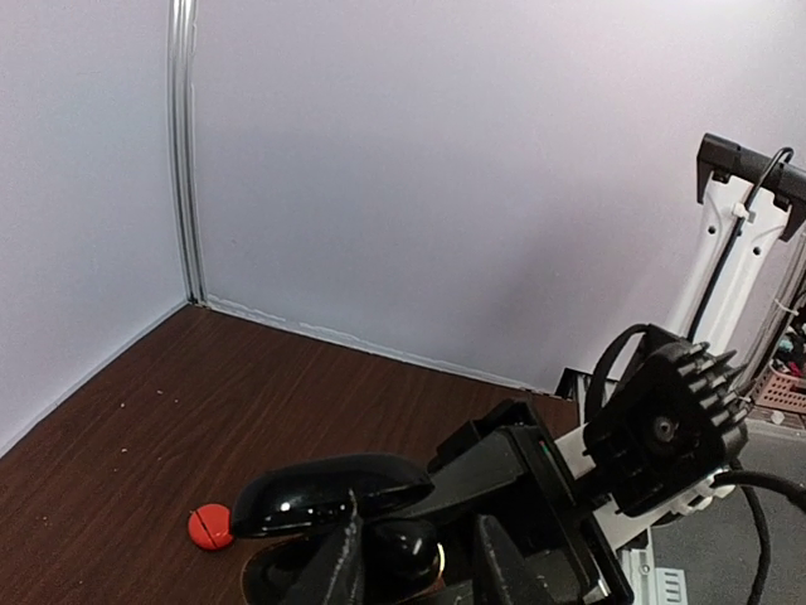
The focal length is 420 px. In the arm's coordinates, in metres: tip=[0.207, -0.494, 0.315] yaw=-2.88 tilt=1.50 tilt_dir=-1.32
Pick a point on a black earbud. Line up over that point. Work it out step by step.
Black earbud: pixel (403, 548)
Going straight down, the gripper lands at: (417, 541)
Error right in the picture ≈ -0.003 m
Error up in the picture ≈ -0.002 m
Picture right, in the arm's axes = (cos(yaw), sin(yaw)) = (cos(-2.88), sin(-2.88)) = (-0.966, -0.259)
Picture up, in the arm's axes = (-sin(yaw), cos(yaw)) = (0.259, -0.966)
Move = error right × picture right + error up × picture up = -0.003 × (-0.966, -0.259) + (-0.002) × (0.259, -0.966) = (0.002, 0.003) m
New position = tip + move = (0.207, -0.494) + (0.002, 0.003) = (0.209, -0.491) m
Distance to move = √(0.002² + 0.003²) = 0.004 m
Already lined up (within 0.02 m)? 0.004 < 0.02, so yes
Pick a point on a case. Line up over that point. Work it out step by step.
Case: pixel (330, 492)
Going straight down, the gripper lands at: (417, 541)
Error right in the picture ≈ -0.021 m
Error up in the picture ≈ 0.006 m
Picture right, in the arm's axes = (cos(yaw), sin(yaw)) = (cos(-2.88), sin(-2.88)) = (-0.966, -0.259)
Picture up, in the arm's axes = (-sin(yaw), cos(yaw)) = (0.259, -0.966)
Move = error right × picture right + error up × picture up = -0.021 × (-0.966, -0.259) + 0.006 × (0.259, -0.966) = (0.022, 0.000) m
New position = tip + move = (0.207, -0.494) + (0.022, 0.000) = (0.229, -0.494) m
Distance to move = √(0.022² + 0.000²) = 0.022 m
Already lined up (within 0.02 m)? 0.022 ≥ 0.02, so no
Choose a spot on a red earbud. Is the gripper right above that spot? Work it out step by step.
Red earbud: pixel (210, 526)
Going straight down, the gripper lands at: (417, 541)
Error right in the picture ≈ -0.179 m
Error up in the picture ≈ 0.149 m
Picture right, in the arm's axes = (cos(yaw), sin(yaw)) = (cos(-2.88), sin(-2.88)) = (-0.966, -0.259)
Picture up, in the arm's axes = (-sin(yaw), cos(yaw)) = (0.259, -0.966)
Move = error right × picture right + error up × picture up = -0.179 × (-0.966, -0.259) + 0.149 × (0.259, -0.966) = (0.212, -0.098) m
New position = tip + move = (0.207, -0.494) + (0.212, -0.098) = (0.419, -0.592) m
Distance to move = √(0.212² + (-0.098)²) = 0.234 m
Lined up (within 0.02 m)? 0.234 ≥ 0.02, so no
